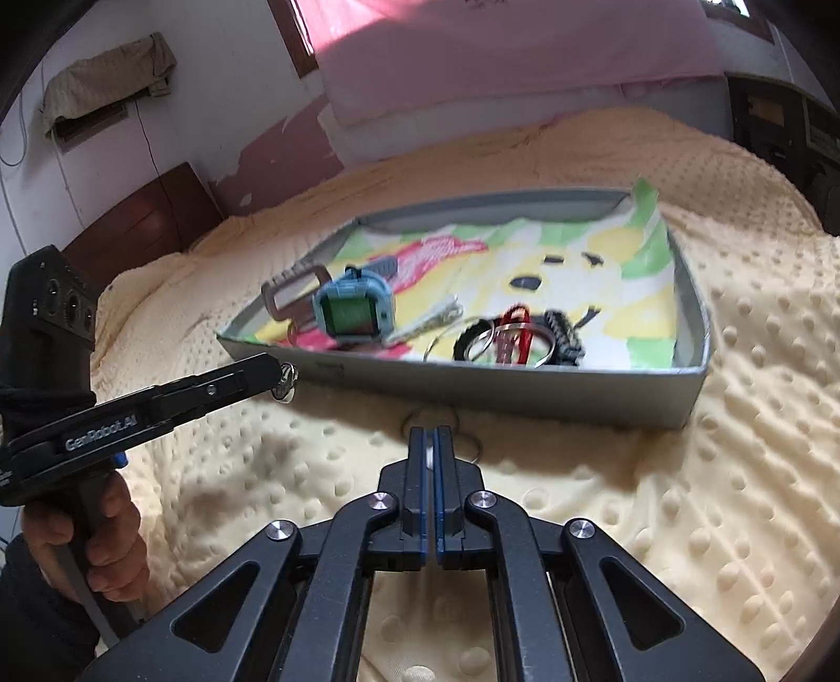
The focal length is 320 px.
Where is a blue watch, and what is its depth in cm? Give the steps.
Position in the image: (354, 306)
Opposite edges: (312, 299), (394, 299)
Apparent size = 394 - 312 = 82 px
Actual size ≈ 5.4 cm
Distance from the camera = focal length * actual size / apparent size = 320 * 5.4 / 82 = 21.1 cm
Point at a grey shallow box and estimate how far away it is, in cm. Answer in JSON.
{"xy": [570, 394], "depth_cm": 11.2}
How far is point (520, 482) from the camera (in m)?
0.11
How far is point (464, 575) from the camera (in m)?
0.09
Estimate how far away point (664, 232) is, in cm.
16.7
